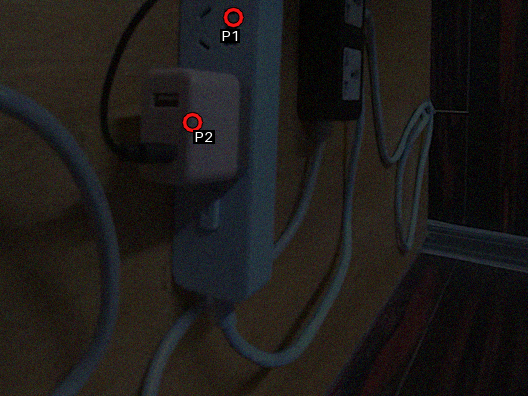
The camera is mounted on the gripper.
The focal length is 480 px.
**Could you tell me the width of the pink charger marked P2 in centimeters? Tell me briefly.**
To fit around the pink charger marked P2, the fingers should spread 3.9 centimetres.

